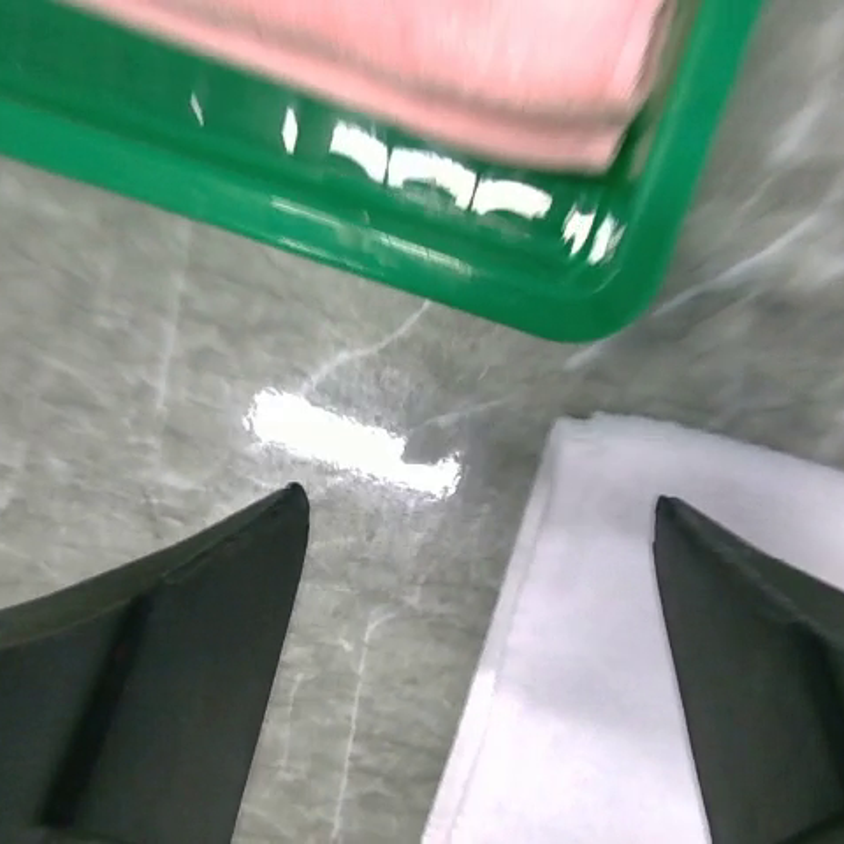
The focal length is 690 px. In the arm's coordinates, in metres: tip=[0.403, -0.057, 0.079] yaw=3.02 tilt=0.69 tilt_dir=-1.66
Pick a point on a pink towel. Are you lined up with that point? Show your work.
Pink towel: pixel (537, 83)
Going straight down, the gripper lands at: (494, 441)
Gap right in the picture ~ 0.012 m
Gap up in the picture ~ 0.094 m
Picture right, in the arm's axes = (cos(yaw), sin(yaw)) = (cos(3.02), sin(3.02)) = (-0.993, 0.121)
Picture up, in the arm's axes = (-sin(yaw), cos(yaw)) = (-0.121, -0.993)
Move = gap right * picture right + gap up * picture up = 0.012 * (-0.993, 0.121) + 0.094 * (-0.121, -0.993) = (-0.023, -0.092) m
Target = tip + move = (0.403, -0.057) + (-0.023, -0.092) = (0.380, -0.149) m
Distance to move = sqrt((-0.023)**2 + (-0.092)**2) = 0.095 m
Lined up (within 0.02 m)? 0.095 >= 0.02, so no
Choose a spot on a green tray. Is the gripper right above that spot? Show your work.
Green tray: pixel (556, 255)
Going straight down, the gripper lands at: (494, 441)
Gap right in the picture ~ 0.018 m
Gap up in the picture ~ 0.057 m
Picture right, in the arm's axes = (cos(yaw), sin(yaw)) = (cos(3.02), sin(3.02)) = (-0.993, 0.121)
Picture up, in the arm's axes = (-sin(yaw), cos(yaw)) = (-0.121, -0.993)
Move = gap right * picture right + gap up * picture up = 0.018 * (-0.993, 0.121) + 0.057 * (-0.121, -0.993) = (-0.025, -0.054) m
Target = tip + move = (0.403, -0.057) + (-0.025, -0.054) = (0.378, -0.111) m
Distance to move = sqrt((-0.025)**2 + (-0.054)**2) = 0.060 m
Lined up (within 0.02 m)? 0.060 >= 0.02, so no
